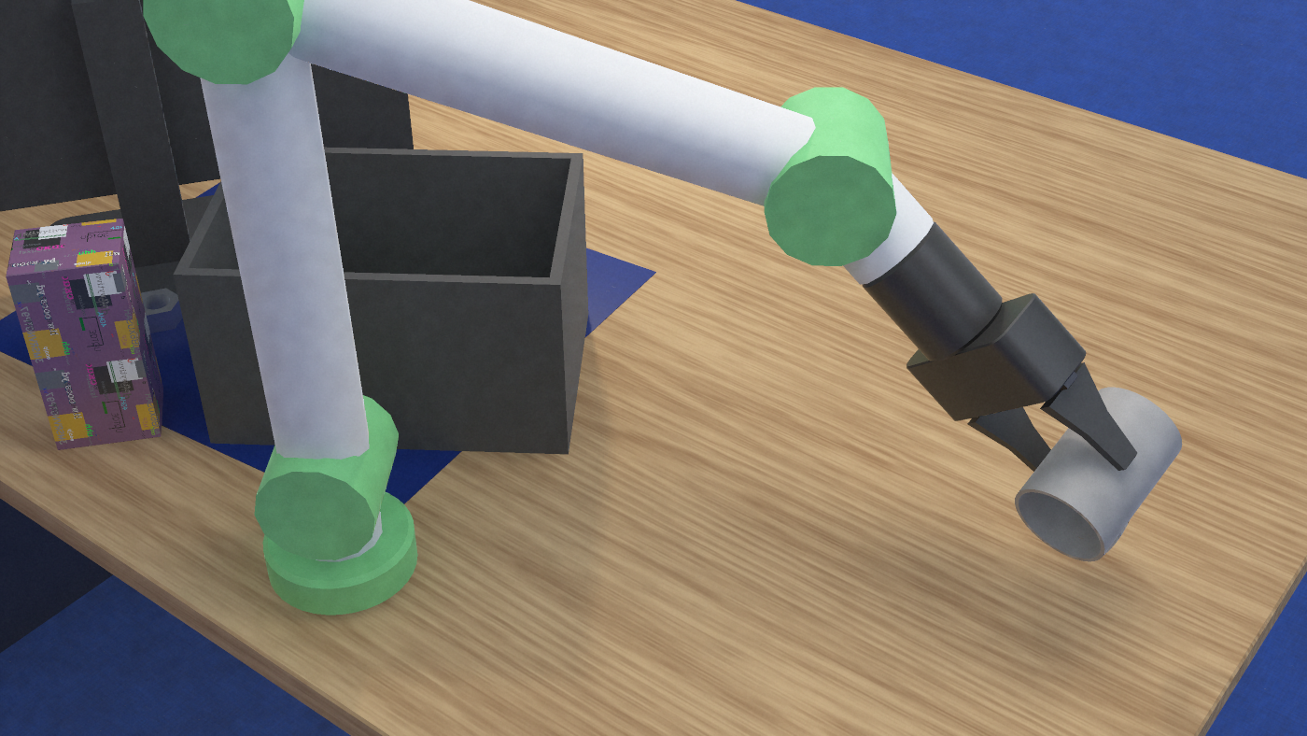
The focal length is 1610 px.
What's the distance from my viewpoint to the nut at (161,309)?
About 1.46m.

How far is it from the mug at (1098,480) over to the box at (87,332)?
About 0.78m.

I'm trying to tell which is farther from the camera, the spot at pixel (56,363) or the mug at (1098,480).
The spot at pixel (56,363).

